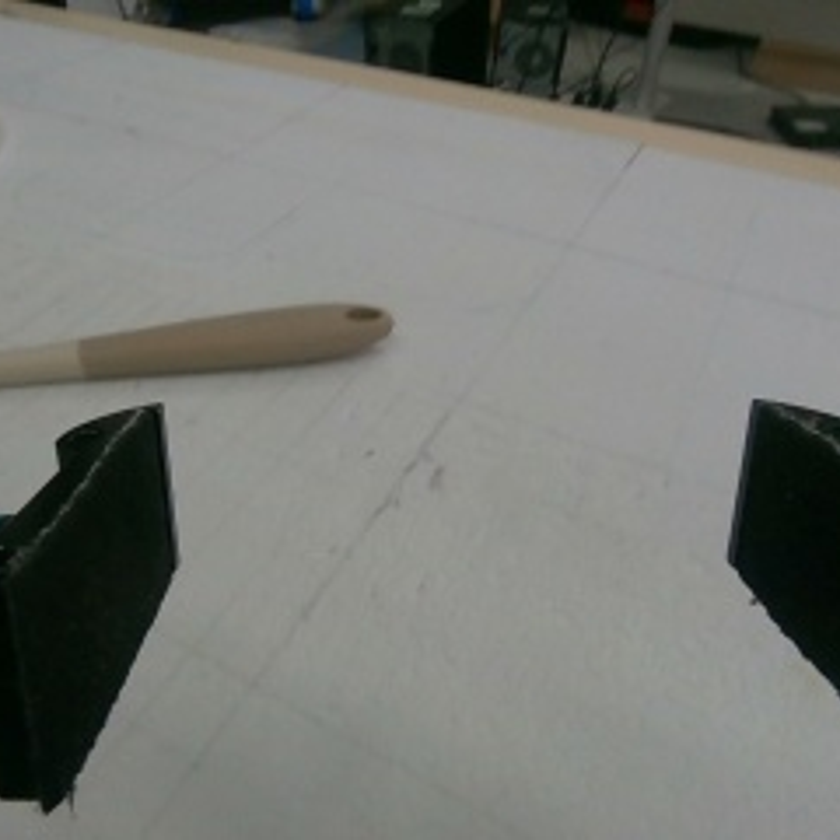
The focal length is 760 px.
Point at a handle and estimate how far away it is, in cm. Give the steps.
Pixel: (327, 330)
Edge pixels: (82, 357), (389, 325)
Apparent size = sqrt((389 - 82)**2 + (357 - 325)**2) = 309 px
Physical size ~ 11.4 cm
Depth = focal length * physical size / apparent size = 760 * 11.4 / 309 = 28.0 cm
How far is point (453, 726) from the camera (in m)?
0.189
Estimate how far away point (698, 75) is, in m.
2.296
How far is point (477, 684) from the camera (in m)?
0.197
